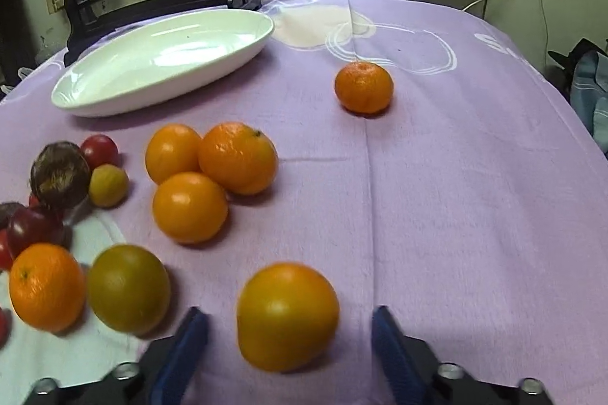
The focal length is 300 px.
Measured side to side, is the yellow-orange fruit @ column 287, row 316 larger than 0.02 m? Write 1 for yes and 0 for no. 1
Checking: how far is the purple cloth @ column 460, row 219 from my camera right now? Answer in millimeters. It's roughly 145 mm from the lens.
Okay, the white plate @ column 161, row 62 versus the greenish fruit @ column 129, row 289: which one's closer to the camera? Looks like the greenish fruit.
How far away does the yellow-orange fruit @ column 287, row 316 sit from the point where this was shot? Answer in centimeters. Estimated at 9.4 cm.
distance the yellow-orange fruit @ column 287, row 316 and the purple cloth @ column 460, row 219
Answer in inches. Approximately 4.4 in.
